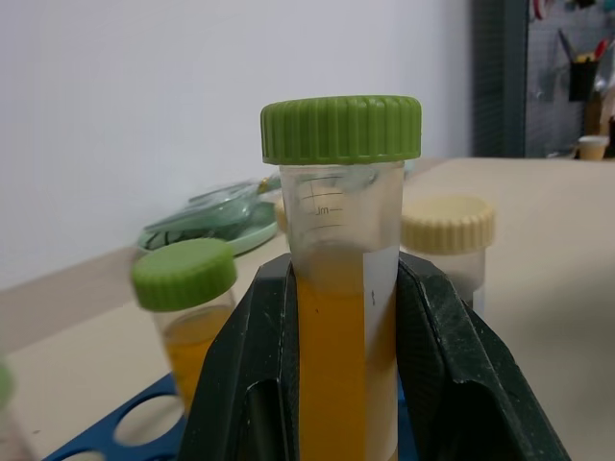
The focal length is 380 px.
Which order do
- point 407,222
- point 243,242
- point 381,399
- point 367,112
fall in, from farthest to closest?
point 243,242
point 407,222
point 381,399
point 367,112

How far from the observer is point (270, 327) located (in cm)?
6.8

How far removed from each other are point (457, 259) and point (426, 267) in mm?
58

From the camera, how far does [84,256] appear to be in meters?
0.534

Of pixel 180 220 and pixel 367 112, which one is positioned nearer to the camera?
pixel 367 112

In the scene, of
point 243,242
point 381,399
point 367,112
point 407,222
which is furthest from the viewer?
point 243,242

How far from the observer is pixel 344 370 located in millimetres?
83

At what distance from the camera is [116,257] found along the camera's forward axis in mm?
527

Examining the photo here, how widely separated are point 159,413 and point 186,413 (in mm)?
48

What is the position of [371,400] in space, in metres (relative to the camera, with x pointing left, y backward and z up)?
(-0.014, -0.085, -0.037)

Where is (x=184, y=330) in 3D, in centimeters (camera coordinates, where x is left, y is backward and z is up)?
(4.2, -13.0, -3.3)

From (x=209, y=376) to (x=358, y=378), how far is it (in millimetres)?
36

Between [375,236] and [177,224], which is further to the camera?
[177,224]

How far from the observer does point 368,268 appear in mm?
76

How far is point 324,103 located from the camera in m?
0.067

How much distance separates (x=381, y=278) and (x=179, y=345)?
88mm

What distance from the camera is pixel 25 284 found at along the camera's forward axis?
0.484 meters

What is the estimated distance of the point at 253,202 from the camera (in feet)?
1.661

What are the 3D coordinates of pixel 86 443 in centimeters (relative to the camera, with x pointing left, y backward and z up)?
(9.6, -16.4, -9.1)

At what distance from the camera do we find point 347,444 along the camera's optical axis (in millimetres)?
90

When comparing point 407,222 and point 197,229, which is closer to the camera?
point 407,222

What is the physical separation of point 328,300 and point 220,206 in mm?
413

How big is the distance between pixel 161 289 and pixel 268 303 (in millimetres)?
61
